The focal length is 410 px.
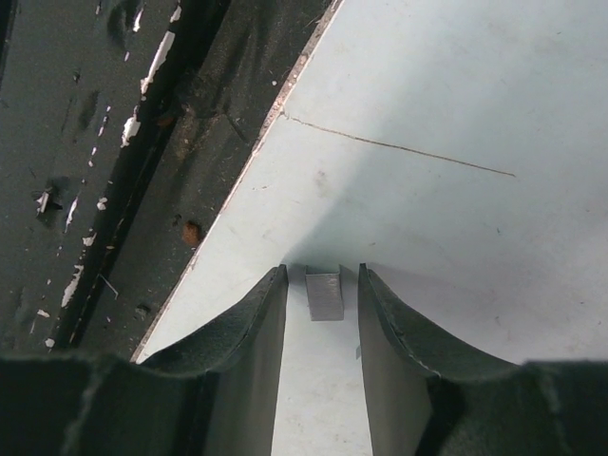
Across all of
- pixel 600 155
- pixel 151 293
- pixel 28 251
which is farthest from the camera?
pixel 151 293

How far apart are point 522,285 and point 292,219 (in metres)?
0.088

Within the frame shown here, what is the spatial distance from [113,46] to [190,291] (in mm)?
89

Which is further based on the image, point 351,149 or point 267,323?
point 351,149

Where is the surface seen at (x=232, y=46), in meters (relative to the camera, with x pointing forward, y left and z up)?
(0.133, 0.023, 0.059)

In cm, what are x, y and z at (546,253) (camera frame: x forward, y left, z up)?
(13.9, -8.5, -0.9)

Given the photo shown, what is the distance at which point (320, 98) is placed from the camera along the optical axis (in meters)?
0.121

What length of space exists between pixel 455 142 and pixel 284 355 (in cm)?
11.2

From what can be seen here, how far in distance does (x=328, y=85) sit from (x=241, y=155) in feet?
0.152

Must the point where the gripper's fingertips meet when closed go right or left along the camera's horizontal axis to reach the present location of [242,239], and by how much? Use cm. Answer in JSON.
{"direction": "left", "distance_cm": 2.8}

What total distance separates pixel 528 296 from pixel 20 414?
0.158 metres

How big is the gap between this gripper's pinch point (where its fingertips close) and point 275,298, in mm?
35

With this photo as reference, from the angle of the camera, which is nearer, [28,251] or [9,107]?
[9,107]

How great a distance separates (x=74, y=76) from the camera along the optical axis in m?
0.123

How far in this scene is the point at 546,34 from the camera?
106mm

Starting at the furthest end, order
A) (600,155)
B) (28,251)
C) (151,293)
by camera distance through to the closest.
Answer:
1. (151,293)
2. (28,251)
3. (600,155)

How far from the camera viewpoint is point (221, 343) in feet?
0.266

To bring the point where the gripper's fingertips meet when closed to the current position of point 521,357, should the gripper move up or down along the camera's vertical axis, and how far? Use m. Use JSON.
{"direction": "down", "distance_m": 0.037}

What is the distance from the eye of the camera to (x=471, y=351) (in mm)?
74

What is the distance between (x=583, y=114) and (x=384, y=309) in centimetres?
8.3

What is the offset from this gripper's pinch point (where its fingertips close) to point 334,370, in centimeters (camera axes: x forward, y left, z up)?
(2.9, -0.7, -4.5)

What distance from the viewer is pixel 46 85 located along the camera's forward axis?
12.5cm

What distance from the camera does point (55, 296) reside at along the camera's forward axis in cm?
16.8

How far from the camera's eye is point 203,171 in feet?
0.513

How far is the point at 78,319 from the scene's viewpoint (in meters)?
0.192

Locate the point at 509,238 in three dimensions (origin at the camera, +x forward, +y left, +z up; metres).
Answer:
(0.138, -0.071, -0.004)

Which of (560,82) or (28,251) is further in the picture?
(28,251)
